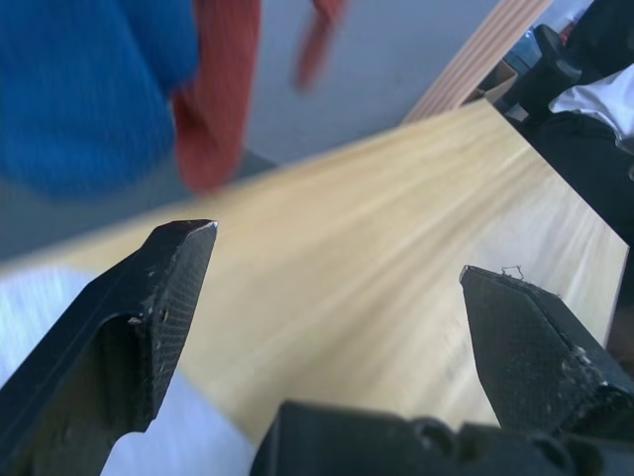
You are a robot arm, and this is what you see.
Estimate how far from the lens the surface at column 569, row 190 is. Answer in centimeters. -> 46.6cm
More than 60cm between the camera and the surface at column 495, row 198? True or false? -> false
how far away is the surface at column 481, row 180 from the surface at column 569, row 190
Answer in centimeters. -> 14.1cm
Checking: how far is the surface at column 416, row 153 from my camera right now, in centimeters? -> 40.9cm
